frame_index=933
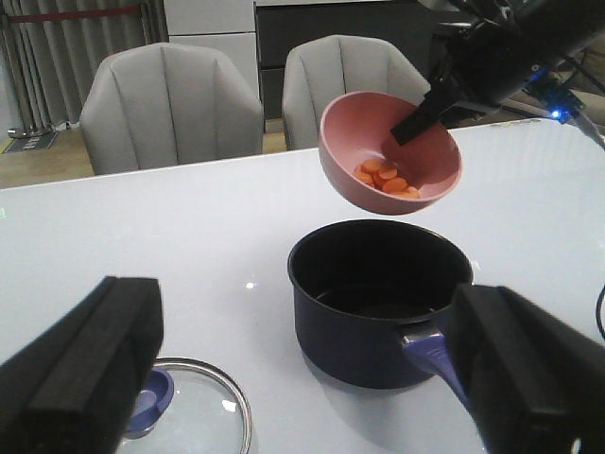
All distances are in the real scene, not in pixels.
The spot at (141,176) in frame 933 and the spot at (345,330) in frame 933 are twenty-four inches apart.
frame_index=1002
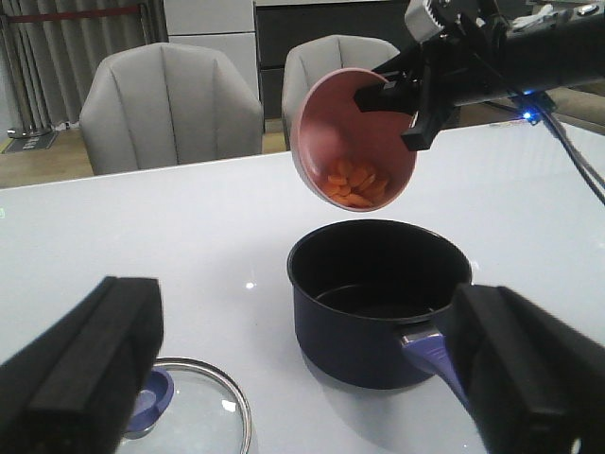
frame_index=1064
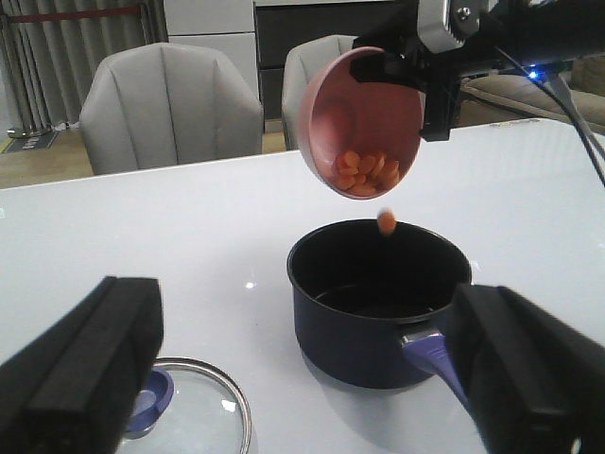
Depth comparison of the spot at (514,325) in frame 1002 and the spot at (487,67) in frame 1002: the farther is the spot at (487,67) in frame 1002.
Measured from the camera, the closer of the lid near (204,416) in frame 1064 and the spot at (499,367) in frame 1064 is the spot at (499,367) in frame 1064.
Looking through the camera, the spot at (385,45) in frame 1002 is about fifty-seven inches away.
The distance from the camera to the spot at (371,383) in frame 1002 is sixteen inches.
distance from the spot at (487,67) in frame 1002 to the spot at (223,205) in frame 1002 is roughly nineteen inches
